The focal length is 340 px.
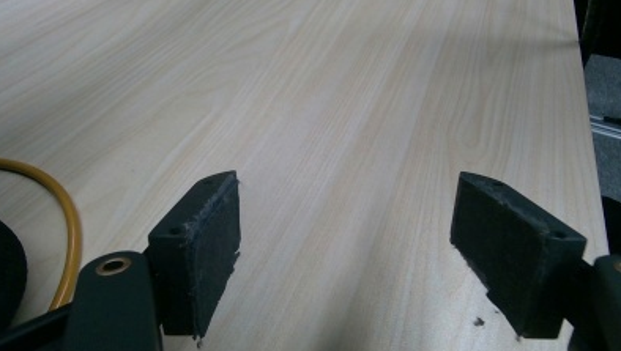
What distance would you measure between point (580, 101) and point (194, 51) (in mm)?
284

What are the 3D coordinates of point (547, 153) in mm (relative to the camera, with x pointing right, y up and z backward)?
(144, 13, -203)

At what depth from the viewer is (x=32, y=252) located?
15.8 cm

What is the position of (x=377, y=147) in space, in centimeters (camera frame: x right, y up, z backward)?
(4.0, 1.7, -20.4)

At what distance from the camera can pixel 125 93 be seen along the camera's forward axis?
23.1cm

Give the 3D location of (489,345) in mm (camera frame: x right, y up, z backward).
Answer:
(72, -69, -136)

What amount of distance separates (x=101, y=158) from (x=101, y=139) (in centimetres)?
1.6

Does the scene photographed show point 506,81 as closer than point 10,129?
No

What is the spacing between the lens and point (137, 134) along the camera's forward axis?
0.207 m

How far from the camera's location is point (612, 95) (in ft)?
4.183

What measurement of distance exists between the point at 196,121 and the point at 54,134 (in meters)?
0.083

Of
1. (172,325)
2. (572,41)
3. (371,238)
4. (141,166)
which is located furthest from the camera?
(572,41)

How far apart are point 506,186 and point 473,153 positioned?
123 mm

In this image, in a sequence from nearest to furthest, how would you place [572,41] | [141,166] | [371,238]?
[371,238] → [141,166] → [572,41]

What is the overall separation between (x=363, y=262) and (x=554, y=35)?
0.281 m

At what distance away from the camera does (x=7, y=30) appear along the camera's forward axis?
0.275m

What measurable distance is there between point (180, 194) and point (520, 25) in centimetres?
31.7

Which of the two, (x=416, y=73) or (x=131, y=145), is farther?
(x=416, y=73)

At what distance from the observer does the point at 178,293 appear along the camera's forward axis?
71mm

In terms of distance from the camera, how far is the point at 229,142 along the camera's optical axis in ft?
0.669

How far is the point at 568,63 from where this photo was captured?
264mm

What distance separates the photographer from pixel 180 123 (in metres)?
0.213

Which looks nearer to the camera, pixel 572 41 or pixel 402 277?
pixel 402 277
